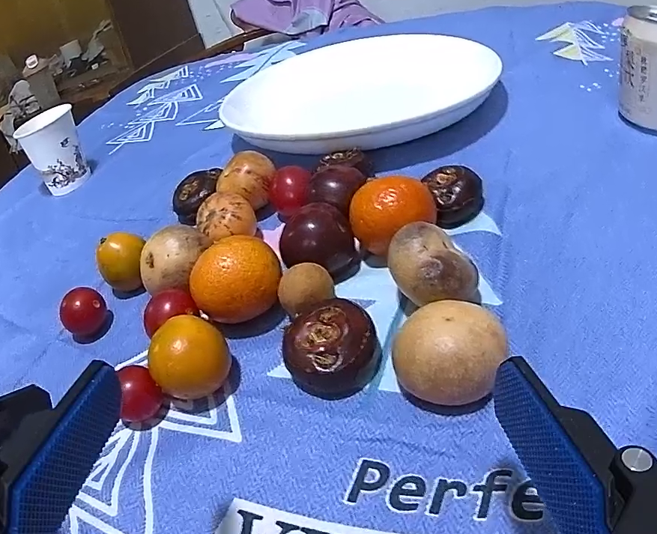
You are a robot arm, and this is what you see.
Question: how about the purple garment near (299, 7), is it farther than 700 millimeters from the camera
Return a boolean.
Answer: True

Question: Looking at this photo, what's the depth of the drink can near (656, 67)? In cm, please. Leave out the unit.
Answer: 24.7

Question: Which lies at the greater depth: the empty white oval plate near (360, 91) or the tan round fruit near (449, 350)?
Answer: empty white oval plate

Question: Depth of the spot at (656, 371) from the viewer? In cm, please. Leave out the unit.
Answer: 15.6

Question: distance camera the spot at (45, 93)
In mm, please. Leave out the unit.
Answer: 1209

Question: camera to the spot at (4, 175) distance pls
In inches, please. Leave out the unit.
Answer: 55.0

